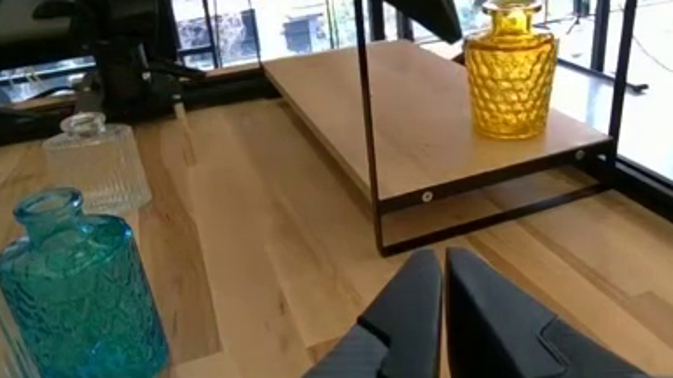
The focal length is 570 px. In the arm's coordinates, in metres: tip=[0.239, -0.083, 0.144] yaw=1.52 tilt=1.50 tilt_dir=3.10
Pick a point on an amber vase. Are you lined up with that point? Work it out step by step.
Amber vase: pixel (513, 69)
Going straight down, the gripper lands: below the picture
Error right in the picture ≈ 0.080 m
Error up in the picture ≈ 0.336 m
Picture right, in the arm's axes = (cos(yaw), sin(yaw)) = (cos(1.52), sin(1.52)) = (0.051, 0.999)
Picture up, in the arm's axes = (-sin(yaw), cos(yaw)) = (-0.999, 0.051)
Move = error right * picture right + error up * picture up = 0.080 * (0.051, 0.999) + 0.336 * (-0.999, 0.051) = (-0.332, 0.097) m
Target = tip + move = (0.239, -0.083) + (-0.332, 0.097) = (-0.093, 0.014) m
Length of the move = sqrt((-0.332)^2 + 0.097^2) = 0.346 m
Lined up (within 0.02 m)? 0.346 >= 0.02, so no
